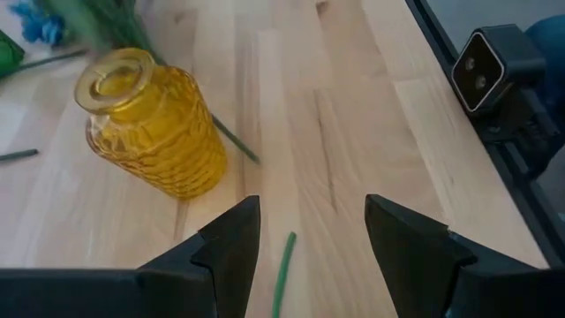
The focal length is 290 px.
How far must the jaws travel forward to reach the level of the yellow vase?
about 0.054 metres
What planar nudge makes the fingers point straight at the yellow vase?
0.082 metres left; 0.017 metres up
